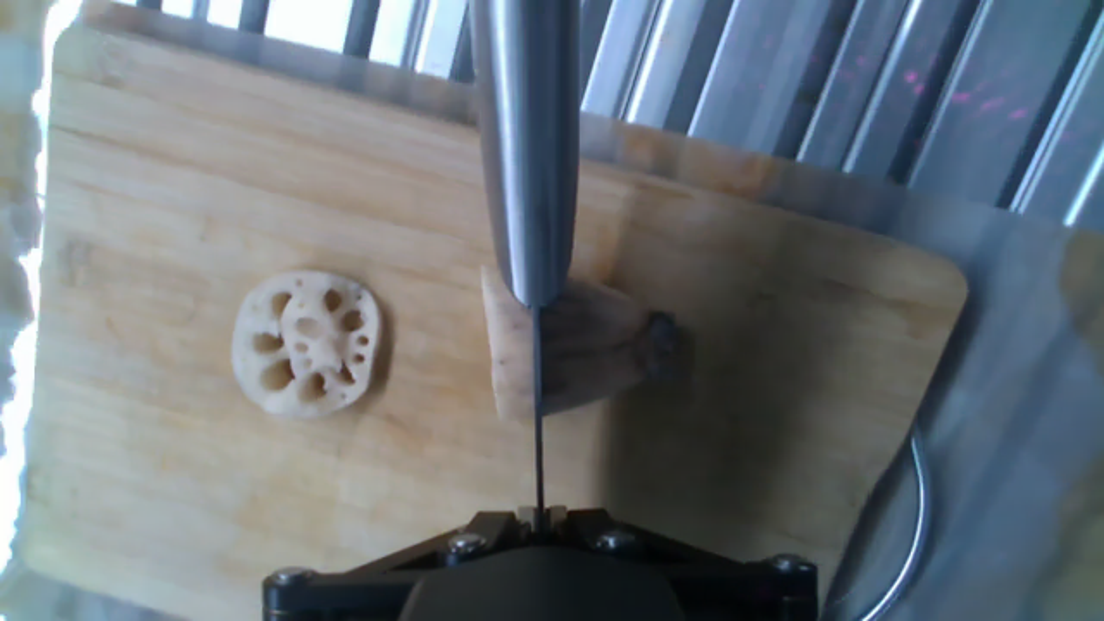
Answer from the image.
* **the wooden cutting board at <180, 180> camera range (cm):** 29.0
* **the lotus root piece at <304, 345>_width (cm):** 5.1
